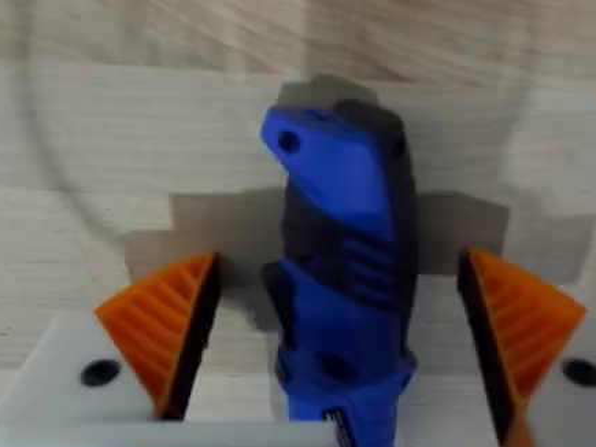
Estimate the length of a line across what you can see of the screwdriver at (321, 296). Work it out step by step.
Real span ≈ 5.6 cm
Endpoints: (269, 296), (414, 296)
Apparent span = 414 − 269 = 145 px
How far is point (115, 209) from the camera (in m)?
0.187
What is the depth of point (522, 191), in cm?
19.2
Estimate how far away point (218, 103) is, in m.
0.169
